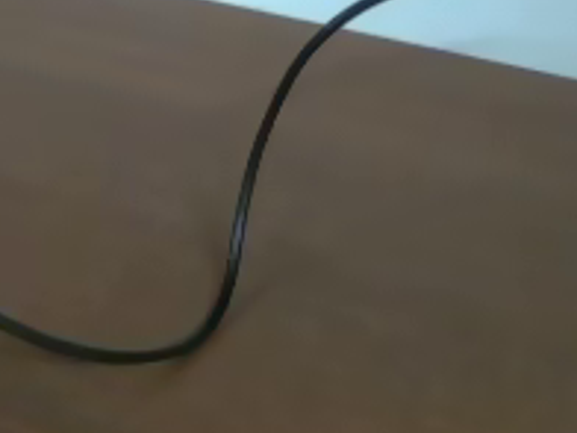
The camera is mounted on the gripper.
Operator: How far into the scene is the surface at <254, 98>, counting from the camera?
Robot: From where the picture was taken, the surface at <254, 98> is about 52.8 centimeters away.
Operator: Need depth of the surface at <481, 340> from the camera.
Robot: The picture puts the surface at <481, 340> at a depth of 39.1 centimeters.
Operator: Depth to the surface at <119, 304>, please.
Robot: The surface at <119, 304> appears at a camera distance of 37.1 centimeters.
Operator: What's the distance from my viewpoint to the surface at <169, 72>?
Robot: The depth at the surface at <169, 72> is 53.7 centimeters.
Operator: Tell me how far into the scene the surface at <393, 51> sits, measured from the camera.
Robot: The surface at <393, 51> has a depth from the camera of 60.3 centimeters.
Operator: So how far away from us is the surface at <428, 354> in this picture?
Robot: The surface at <428, 354> is at a depth of 37.9 centimeters.
